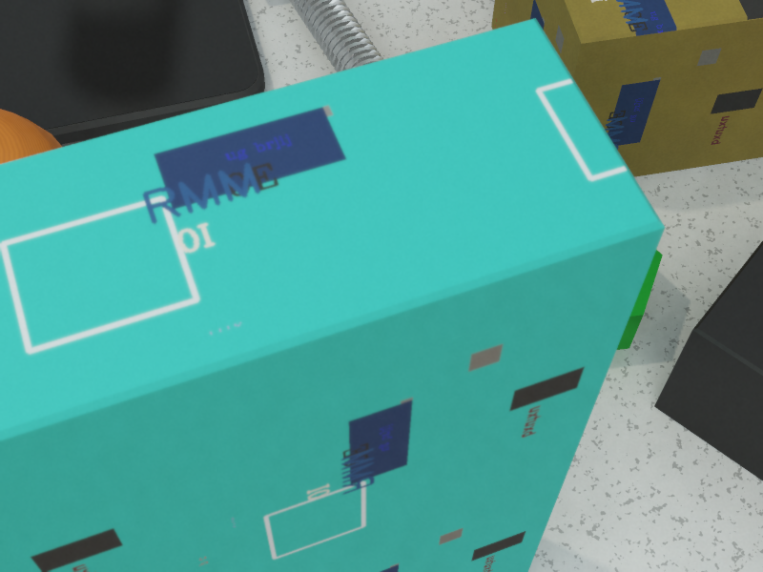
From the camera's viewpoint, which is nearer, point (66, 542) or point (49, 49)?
point (66, 542)

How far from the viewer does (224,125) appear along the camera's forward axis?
148 mm

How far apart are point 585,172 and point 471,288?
2.3 cm

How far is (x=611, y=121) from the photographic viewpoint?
0.35 metres

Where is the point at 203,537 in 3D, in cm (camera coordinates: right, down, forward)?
(-2.7, 3.8, 17.0)

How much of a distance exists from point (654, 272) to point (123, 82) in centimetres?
18.7

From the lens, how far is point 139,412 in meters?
0.13

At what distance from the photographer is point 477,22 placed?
41.2 centimetres

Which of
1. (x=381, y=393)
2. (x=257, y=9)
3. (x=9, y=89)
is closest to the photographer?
(x=381, y=393)

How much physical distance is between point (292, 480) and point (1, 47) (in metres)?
0.28

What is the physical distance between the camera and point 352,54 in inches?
14.71

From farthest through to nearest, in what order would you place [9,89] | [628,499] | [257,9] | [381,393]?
[257,9] > [9,89] > [628,499] > [381,393]

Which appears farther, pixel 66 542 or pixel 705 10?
pixel 705 10

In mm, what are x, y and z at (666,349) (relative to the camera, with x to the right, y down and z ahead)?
(86, 19, 341)

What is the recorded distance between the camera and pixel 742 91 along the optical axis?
346 millimetres

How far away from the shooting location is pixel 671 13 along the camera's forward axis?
1.045 feet

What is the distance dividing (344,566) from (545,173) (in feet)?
0.31

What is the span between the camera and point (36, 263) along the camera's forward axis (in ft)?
0.45

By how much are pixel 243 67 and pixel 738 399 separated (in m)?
0.20

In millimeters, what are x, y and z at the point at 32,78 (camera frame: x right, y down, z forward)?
(-119, -71, 384)

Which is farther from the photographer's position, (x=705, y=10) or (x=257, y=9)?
(x=257, y=9)

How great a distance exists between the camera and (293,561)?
19.5 cm

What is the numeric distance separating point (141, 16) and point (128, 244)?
0.28m
